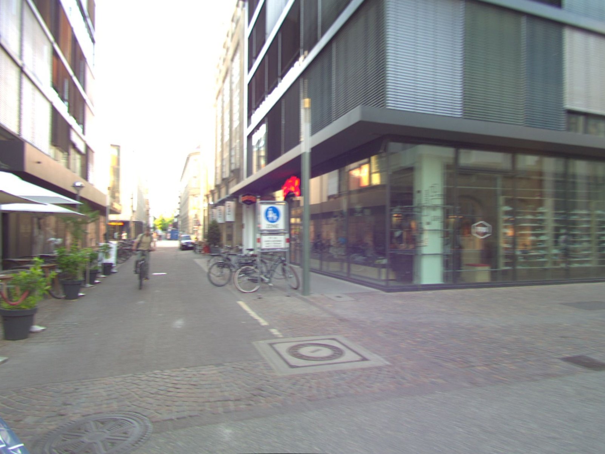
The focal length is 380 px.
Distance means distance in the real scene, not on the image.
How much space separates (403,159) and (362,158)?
1.69 m

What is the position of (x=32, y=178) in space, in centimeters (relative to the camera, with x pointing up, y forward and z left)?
(185, 1419, 1051)

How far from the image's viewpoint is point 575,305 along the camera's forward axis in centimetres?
818

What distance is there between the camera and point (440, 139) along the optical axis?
9.86m

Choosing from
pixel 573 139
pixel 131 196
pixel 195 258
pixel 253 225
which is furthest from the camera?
pixel 131 196

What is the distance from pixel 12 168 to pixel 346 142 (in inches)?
456

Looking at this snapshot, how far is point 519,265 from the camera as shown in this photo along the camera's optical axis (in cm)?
1275

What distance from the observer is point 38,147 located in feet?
57.8

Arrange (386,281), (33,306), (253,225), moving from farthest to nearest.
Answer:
1. (253,225)
2. (386,281)
3. (33,306)

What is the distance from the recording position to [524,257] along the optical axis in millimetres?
10956

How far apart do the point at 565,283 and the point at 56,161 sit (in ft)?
79.4

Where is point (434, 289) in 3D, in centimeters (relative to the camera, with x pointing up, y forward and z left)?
(-154, 967, -332)

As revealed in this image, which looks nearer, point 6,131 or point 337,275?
point 337,275

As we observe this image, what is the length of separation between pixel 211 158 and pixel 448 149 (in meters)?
38.1

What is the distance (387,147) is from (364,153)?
91 centimetres

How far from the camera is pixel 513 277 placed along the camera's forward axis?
1295 cm

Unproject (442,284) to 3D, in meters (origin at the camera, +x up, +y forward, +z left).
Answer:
(-1.51, 10.32, -3.75)

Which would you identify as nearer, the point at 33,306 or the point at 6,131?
the point at 33,306

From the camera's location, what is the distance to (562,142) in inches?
411

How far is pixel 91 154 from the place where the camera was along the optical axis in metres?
30.6

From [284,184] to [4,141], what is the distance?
37.7 feet

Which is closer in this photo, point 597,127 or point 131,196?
point 597,127

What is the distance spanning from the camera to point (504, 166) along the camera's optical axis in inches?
429
